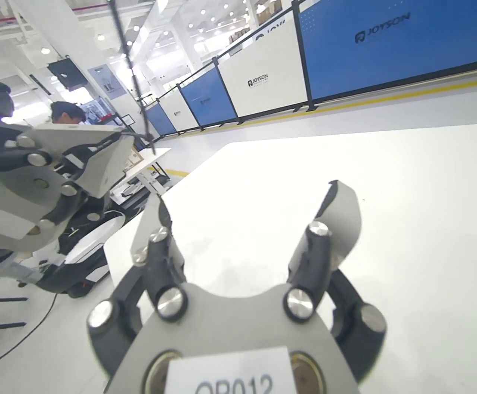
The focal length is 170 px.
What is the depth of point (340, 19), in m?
1.494
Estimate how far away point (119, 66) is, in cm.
373.9
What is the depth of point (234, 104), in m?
2.772
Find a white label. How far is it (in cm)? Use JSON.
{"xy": [226, 369], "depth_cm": 4.4}
